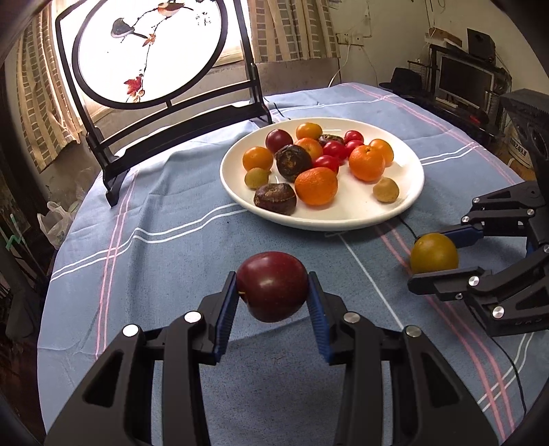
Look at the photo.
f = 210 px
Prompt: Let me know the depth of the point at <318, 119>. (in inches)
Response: It's about 13.0 inches away.

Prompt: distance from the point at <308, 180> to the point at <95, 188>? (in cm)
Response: The distance is about 48.9 centimeters.

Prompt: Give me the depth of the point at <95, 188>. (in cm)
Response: 36.7 centimeters, roughly.

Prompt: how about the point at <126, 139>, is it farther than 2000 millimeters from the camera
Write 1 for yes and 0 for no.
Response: 0

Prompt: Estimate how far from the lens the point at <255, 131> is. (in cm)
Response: The camera is 31.4 centimeters from the point at <255, 131>.

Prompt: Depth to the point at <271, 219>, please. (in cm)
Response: 17.8 centimeters from the camera.

